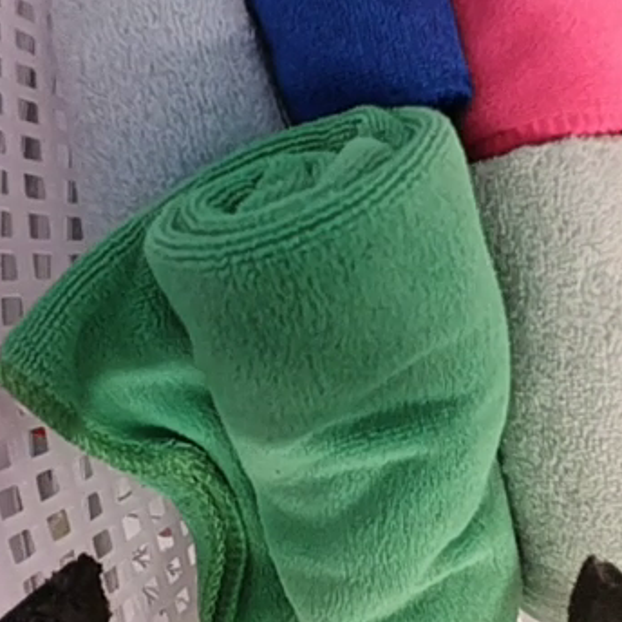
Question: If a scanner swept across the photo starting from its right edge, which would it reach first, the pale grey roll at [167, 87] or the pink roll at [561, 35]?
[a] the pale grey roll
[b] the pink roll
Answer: [b]

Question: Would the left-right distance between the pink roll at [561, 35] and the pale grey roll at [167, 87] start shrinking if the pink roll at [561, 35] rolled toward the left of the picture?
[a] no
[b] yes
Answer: [b]

